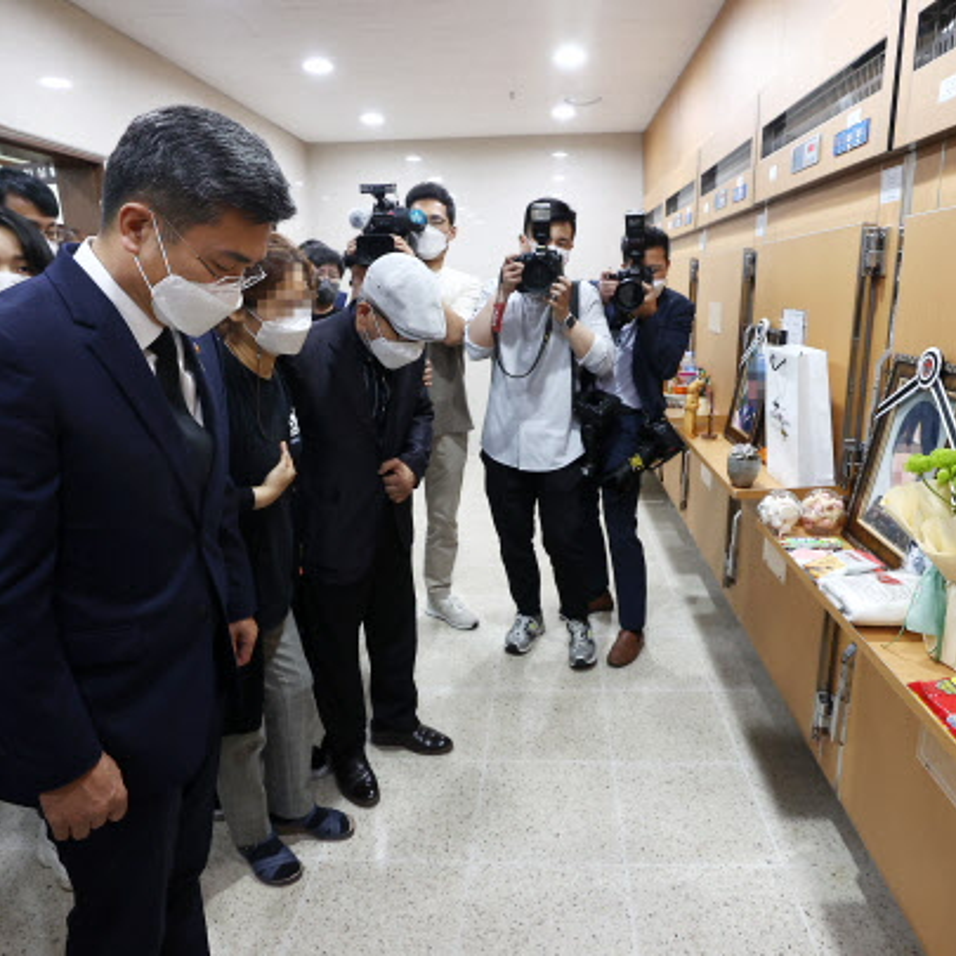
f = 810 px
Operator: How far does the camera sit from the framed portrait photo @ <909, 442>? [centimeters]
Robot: That's 167.7cm.
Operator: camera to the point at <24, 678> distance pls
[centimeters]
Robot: It's roughly 108.3cm from the lens.
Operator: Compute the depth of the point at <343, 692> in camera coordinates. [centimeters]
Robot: Its depth is about 219.5cm.
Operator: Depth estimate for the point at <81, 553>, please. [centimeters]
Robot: It's 114.5cm away.
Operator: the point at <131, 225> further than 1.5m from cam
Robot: no
